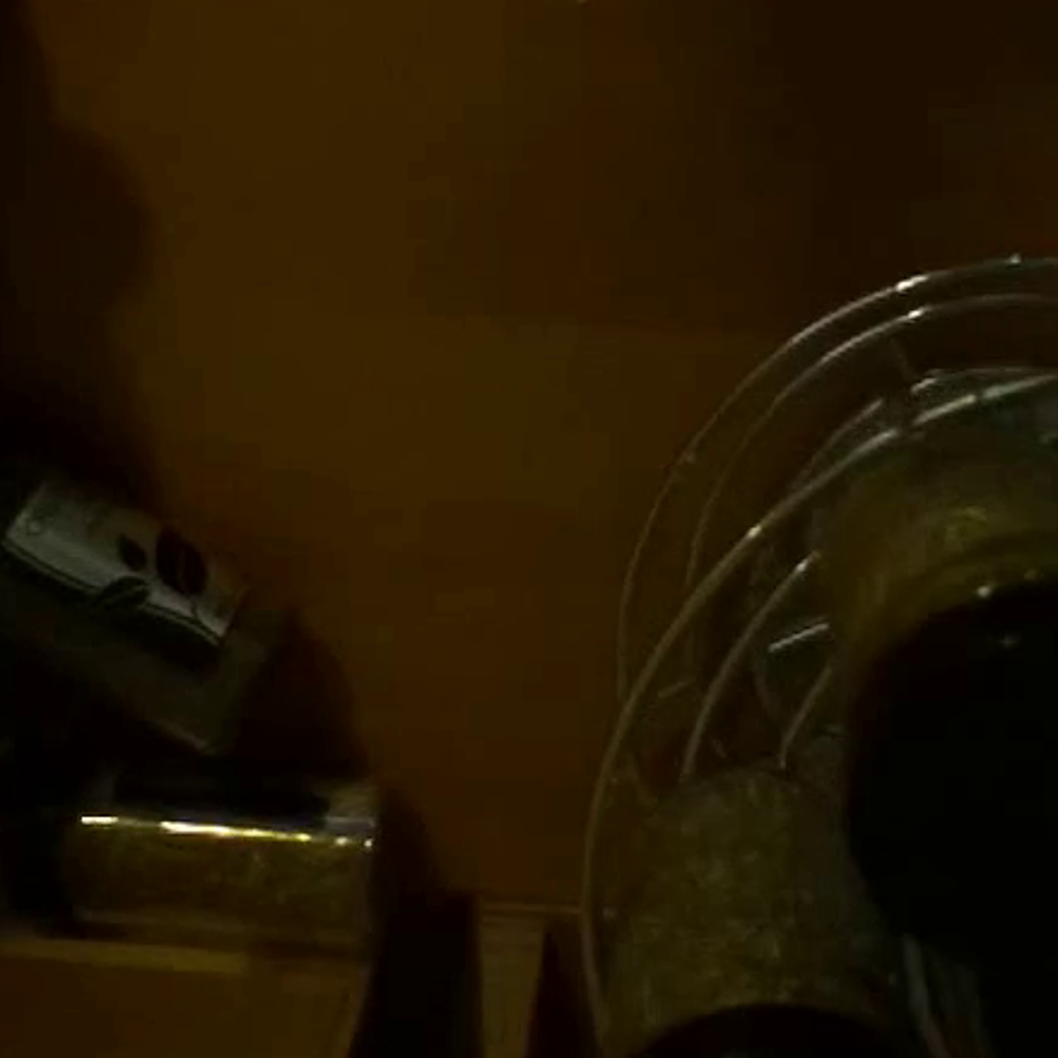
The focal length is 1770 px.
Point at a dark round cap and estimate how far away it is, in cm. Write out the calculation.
Position in the image: (1054, 796)
Edge pixels: (1050, 584), (1050, 965)
Apparent span = 965 - 584 = 381 px
True span ≈ 4.3 cm
Depth = focal length * true span / apparent span = 1770 * 4.3 / 381 = 20.0 cm
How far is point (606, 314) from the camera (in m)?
0.409
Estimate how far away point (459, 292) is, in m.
0.409
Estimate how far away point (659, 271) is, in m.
0.405
